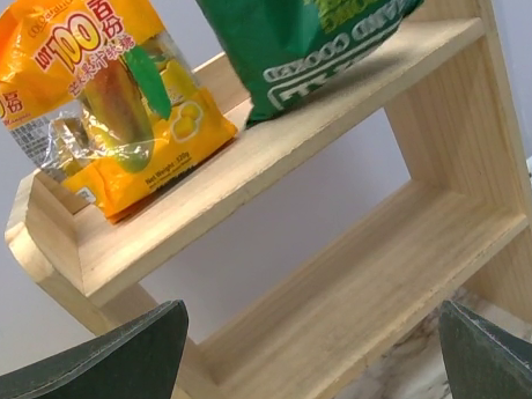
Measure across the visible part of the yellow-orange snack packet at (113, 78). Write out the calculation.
Actual span ≈ 14.0 cm
Opposite edges: (18, 143), (171, 39)
Apparent span = √((171 − 18)² + (143 − 39)²) = 185 px
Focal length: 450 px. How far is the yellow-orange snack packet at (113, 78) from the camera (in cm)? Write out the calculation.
Depth = focal length × actual span ÷ apparent span = 450 × 14.0 ÷ 185 = 34.1 cm
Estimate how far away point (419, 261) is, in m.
0.509
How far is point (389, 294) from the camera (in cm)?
49.0
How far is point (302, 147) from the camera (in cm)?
33.2
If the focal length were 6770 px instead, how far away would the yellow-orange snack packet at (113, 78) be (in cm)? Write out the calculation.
Depth = focal length × actual span ÷ apparent span = 6770 × 14.0 ÷ 185 = 512.3 cm
